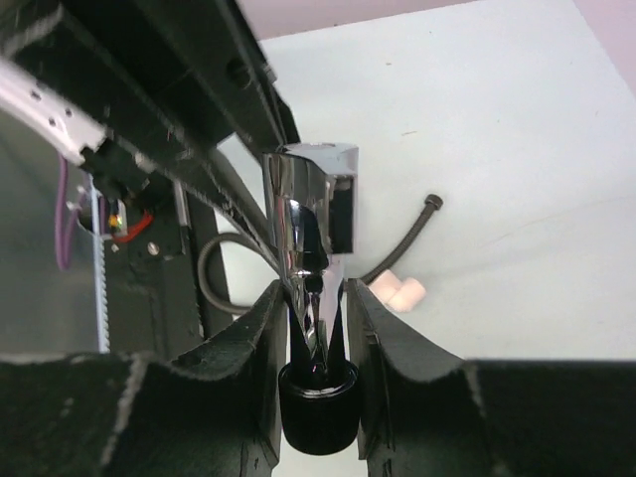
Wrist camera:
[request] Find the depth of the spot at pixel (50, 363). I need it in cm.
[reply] It's roughly 3.5cm from the lens.
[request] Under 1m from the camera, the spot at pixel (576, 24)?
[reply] Yes.
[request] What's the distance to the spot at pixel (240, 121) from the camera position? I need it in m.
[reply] 0.133m, roughly.
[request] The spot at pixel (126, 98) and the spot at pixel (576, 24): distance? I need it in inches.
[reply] ~32.8in
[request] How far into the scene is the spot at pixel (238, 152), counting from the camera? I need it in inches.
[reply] 23.0in from the camera.
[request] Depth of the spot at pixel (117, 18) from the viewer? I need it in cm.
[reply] That's 10.5cm.
